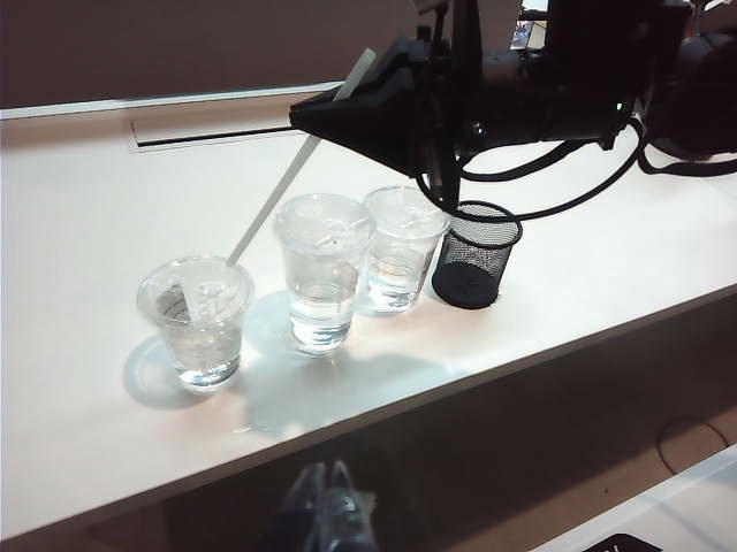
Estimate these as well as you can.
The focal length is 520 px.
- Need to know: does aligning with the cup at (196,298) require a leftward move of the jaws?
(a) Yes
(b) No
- (a) Yes
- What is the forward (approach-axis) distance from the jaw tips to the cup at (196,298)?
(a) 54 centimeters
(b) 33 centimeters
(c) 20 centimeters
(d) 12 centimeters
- (b) 33 centimeters
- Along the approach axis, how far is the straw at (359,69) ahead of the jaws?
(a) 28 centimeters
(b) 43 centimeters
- (a) 28 centimeters
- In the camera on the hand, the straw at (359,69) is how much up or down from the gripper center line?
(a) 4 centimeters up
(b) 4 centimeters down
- (a) 4 centimeters up
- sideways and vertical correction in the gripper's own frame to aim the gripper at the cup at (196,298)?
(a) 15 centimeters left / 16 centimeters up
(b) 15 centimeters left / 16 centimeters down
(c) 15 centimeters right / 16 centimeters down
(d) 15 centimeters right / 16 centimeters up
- (b) 15 centimeters left / 16 centimeters down
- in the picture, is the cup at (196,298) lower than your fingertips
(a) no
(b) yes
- (a) no
